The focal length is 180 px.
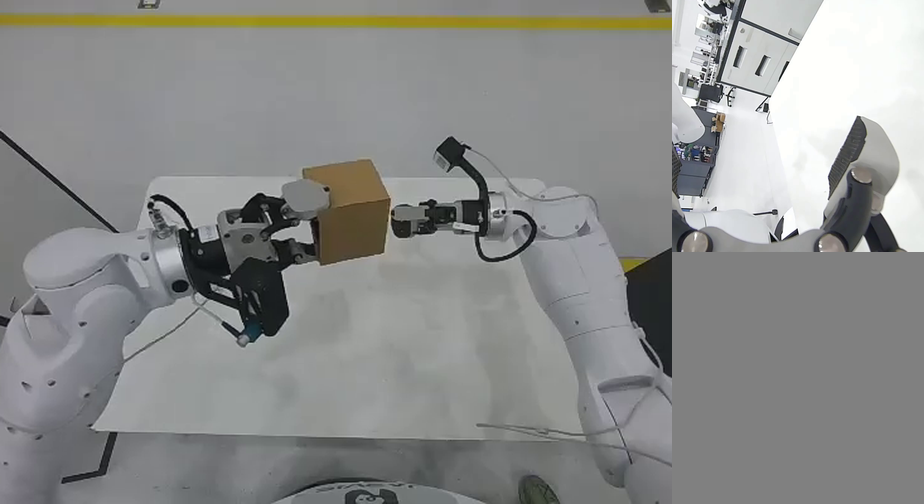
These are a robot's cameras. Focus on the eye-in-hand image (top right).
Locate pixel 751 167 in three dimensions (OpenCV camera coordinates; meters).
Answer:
(-0.636, 0.568, 2.406)

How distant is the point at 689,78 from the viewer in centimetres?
546.5

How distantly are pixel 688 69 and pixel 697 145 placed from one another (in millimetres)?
3294

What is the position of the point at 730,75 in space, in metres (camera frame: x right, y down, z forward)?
(-0.368, -0.273, 0.940)

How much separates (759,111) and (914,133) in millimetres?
2398

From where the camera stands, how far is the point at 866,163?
8.5 cm

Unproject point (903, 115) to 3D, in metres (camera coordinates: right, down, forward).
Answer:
(0.166, -0.016, 0.307)

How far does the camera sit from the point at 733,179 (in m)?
2.945

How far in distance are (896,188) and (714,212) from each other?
46.5cm

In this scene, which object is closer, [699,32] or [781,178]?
[781,178]

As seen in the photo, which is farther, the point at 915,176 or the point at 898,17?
the point at 898,17

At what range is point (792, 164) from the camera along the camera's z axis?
1.766 ft

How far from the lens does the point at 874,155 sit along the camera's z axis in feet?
0.282

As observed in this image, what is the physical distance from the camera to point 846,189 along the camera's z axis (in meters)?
0.078

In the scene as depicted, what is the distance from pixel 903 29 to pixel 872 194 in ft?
1.186

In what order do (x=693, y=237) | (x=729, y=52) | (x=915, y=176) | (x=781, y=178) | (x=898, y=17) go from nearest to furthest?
(x=693, y=237), (x=915, y=176), (x=898, y=17), (x=729, y=52), (x=781, y=178)

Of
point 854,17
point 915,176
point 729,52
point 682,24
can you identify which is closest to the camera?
point 915,176

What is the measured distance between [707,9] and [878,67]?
2038 millimetres

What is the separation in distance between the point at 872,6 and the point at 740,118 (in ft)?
10.494

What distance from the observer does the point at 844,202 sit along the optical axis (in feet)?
0.240

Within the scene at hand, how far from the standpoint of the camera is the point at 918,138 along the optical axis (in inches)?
11.10

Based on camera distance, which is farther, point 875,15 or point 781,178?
point 781,178

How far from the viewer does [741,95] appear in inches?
143.43
